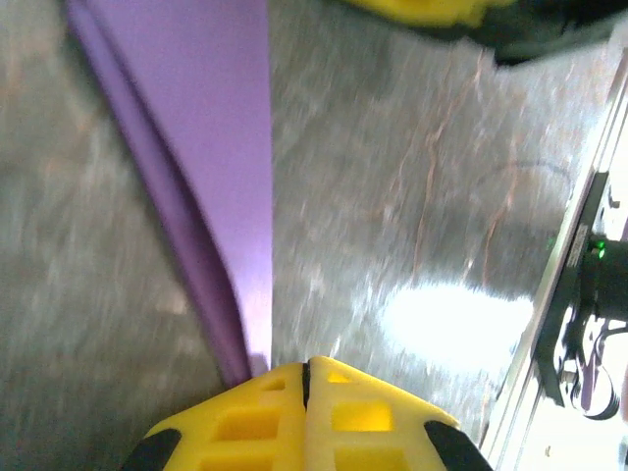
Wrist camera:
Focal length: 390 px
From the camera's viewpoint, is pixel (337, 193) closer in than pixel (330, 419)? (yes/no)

No.

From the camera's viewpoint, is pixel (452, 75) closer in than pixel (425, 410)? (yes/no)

No.

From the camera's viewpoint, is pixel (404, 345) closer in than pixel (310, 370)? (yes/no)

No.

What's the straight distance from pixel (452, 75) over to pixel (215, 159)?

10.9 cm.

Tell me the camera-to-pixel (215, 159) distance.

7.5 cm.

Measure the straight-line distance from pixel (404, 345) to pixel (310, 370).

5.8 cm.

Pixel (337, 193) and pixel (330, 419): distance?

5.7 cm.

